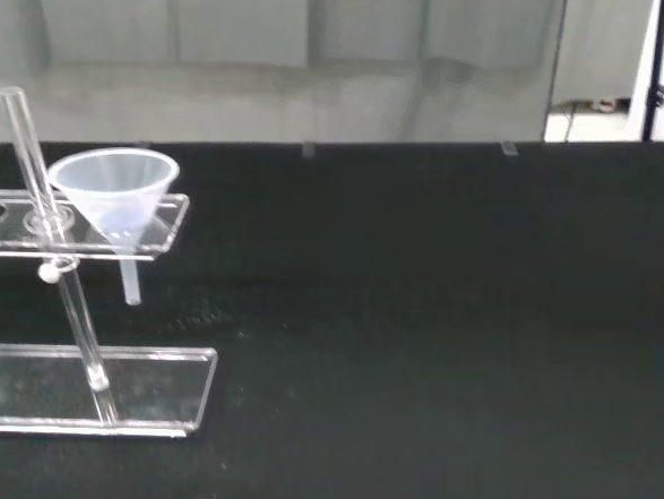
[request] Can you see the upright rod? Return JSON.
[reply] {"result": true}
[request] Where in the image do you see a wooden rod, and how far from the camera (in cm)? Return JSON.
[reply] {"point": null, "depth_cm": null}
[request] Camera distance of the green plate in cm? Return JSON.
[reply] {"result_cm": null}
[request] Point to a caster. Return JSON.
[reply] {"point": null}
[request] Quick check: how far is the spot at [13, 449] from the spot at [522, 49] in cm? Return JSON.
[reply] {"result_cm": 109.1}
